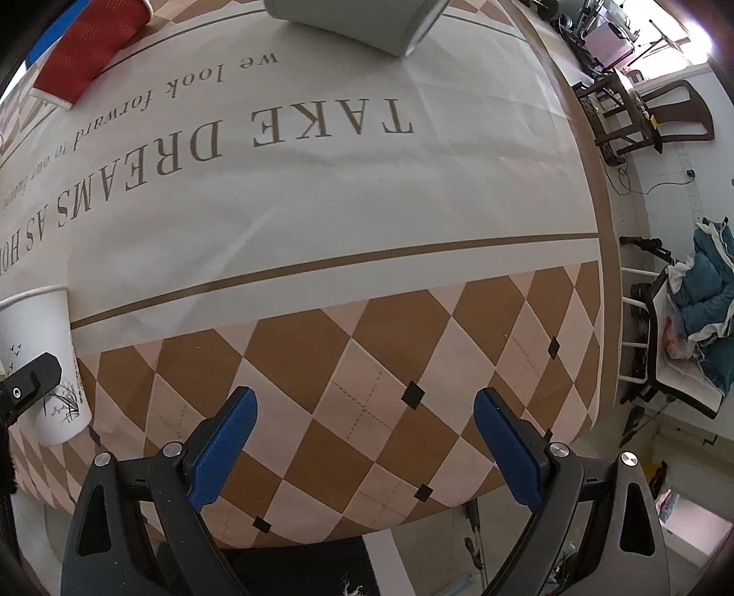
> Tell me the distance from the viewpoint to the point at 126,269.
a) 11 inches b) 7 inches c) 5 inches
c) 5 inches
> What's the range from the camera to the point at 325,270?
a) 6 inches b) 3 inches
a) 6 inches
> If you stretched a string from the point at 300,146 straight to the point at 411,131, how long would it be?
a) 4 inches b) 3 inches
b) 3 inches
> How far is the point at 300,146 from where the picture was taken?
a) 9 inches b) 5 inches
b) 5 inches
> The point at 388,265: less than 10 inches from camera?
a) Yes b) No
a) Yes
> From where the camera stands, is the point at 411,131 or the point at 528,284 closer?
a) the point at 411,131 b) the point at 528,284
a) the point at 411,131
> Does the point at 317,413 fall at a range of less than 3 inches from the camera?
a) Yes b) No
b) No
